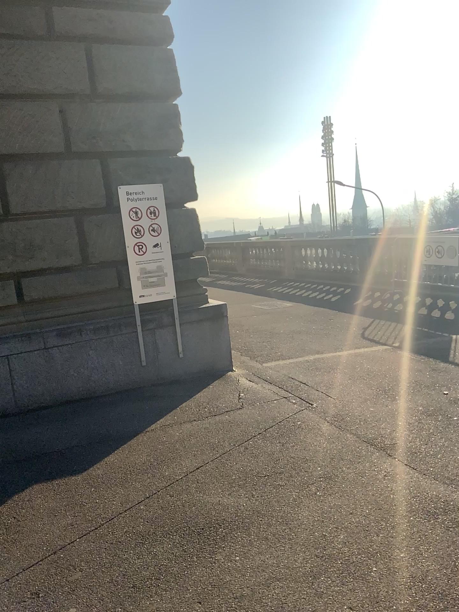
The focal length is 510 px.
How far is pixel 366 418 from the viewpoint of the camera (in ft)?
12.7

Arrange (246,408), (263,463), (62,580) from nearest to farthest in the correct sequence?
(62,580) → (263,463) → (246,408)

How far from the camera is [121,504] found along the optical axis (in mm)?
2869

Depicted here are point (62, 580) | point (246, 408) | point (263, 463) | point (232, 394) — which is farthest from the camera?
point (232, 394)

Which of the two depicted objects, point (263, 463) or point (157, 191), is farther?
point (157, 191)

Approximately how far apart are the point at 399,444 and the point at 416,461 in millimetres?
136

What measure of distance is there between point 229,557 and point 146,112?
3.95 m

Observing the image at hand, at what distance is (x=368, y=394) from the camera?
4.42m

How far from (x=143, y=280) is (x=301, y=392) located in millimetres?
1810

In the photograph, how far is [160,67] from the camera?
15.9 feet

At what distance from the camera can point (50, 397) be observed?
4.55 meters

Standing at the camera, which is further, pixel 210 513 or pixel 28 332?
pixel 28 332

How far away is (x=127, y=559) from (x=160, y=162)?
361 centimetres

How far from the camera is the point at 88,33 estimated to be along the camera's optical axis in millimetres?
4559

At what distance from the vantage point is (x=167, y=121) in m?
4.95

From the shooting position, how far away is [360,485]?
2900 millimetres

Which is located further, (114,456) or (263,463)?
(114,456)

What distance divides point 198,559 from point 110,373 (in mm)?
2713

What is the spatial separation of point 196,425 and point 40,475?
3.84 ft

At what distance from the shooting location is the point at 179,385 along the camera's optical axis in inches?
194

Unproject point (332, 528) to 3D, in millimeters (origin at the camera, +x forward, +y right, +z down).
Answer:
(2516, 514, 1134)

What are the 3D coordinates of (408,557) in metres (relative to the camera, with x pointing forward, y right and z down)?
(2.27, 0.80, 1.15)

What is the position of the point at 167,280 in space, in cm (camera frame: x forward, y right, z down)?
(488, -59, -19)
